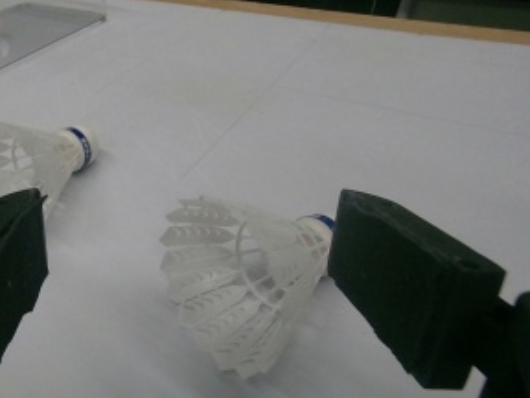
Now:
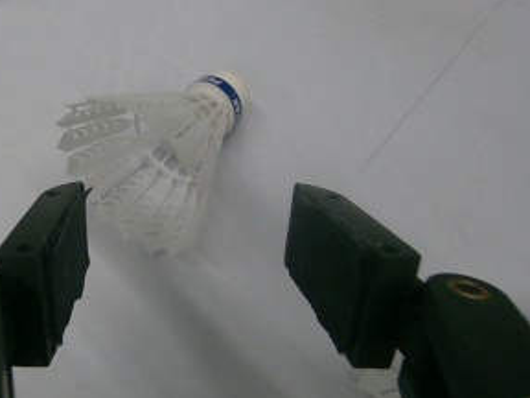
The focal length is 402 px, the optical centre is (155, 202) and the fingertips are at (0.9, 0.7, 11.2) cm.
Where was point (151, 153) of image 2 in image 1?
[27, 182]
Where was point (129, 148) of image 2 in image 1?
[9, 179]
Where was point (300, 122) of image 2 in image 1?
[138, 158]
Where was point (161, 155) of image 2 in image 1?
[34, 183]
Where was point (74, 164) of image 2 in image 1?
out of view
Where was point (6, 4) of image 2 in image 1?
out of view
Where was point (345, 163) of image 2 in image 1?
[169, 176]
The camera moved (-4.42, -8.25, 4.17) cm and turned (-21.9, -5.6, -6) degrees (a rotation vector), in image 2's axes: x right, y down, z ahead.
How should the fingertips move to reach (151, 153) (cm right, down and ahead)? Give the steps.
Same point in image 1: (27, 182)
Lens distortion: small
With the camera's turn undone = (27, 182) rotated by (21.9, 5.6, 6) degrees = (70, 7)
Shift in y = 7 - 153 = -146 px
Pixels from centre = 7 - 202 = -195 px
Depth = (focal length * move down - pixels from centre * move ahead) / shift = (402 * (-8.25) - (-195) * 4.17) / (-146) = (-3316.5 - (-813.15)) / (-146) = -2503.35 / (-146) = 17.1 cm
Right of the camera = (x - centre x) * depth / focal length = (151 - 155) * 17.1 / 402 = -0.2 cm
Down from the camera = (y - centre y) * depth / focal length = (153 - 202) * 17.1 / 402 = -2.1 cm
From the fingertips = (right, down, depth) - fingertips = (-0.2, -2.1, 17.1) - (0.9, 0.7, 11.2) = (-1.1, -2.8, 5.9) cm
Would closing now pinch that exact spot? no
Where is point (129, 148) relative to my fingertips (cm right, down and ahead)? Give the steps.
Same point in image 1: (9, 179)
Lens distortion: small
With the camera's turn undone = (9, 179) rotated by (21.9, 5.6, 6) degrees = (51, 2)
Shift in y = 2 - 148 = -146 px
Pixels from centre = 2 - 202 = -200 px
Depth = (focal length * move down - pixels from centre * move ahead) / shift = (402 * (-8.25) - (-200) * 4.17) / (-146) = (-3316.5 - (-834)) / (-146) = -2482.5 / (-146) = 17.0 cm
Right of the camera = (x - centre x) * depth / focal length = (129 - 155) * 17.0 / 402 = -1.1 cm
Down from the camera = (y - centre y) * depth / focal length = (148 - 202) * 17.0 / 402 = -2.3 cm
From the fingertips = (right, down, depth) - fingertips = (-1.1, -2.3, 17.0) - (0.9, 0.7, 11.2) = (-2.0, -3.0, 5.8) cm
Would closing now pinch that exact spot? no
